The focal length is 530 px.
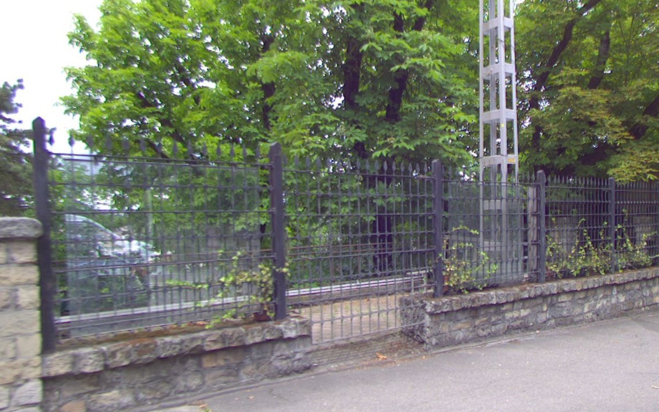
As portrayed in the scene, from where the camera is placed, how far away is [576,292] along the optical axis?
747 cm

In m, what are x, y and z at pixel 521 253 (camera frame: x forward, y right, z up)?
(7.04, 2.64, -0.63)

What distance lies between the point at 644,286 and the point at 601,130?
2.87 meters

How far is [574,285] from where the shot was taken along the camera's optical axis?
735 cm

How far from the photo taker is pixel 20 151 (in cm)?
3003

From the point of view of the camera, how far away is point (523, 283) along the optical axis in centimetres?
698

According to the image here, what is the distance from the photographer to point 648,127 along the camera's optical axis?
10549 mm

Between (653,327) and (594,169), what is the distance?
5438 millimetres

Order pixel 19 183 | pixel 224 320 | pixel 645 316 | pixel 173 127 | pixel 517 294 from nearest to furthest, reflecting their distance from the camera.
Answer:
pixel 224 320 < pixel 517 294 < pixel 645 316 < pixel 173 127 < pixel 19 183

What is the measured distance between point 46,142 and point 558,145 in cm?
965

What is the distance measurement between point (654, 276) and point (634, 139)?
9.67 feet

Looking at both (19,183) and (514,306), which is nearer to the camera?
(514,306)

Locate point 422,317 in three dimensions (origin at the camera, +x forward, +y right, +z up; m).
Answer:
(5.95, 1.07, -1.23)

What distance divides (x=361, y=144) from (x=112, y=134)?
623 centimetres

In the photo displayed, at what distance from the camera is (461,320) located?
20.0 ft

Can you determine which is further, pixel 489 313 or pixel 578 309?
pixel 578 309

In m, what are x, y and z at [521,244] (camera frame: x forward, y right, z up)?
(7.01, 2.64, -0.50)

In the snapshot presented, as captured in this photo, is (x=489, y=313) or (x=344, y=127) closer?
(x=489, y=313)

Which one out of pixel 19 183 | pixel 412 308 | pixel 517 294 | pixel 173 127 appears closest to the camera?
pixel 412 308

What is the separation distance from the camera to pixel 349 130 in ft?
31.9

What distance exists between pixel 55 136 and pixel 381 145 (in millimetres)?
5990

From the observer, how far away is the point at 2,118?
28.8 m

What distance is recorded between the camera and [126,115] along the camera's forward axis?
12867 millimetres
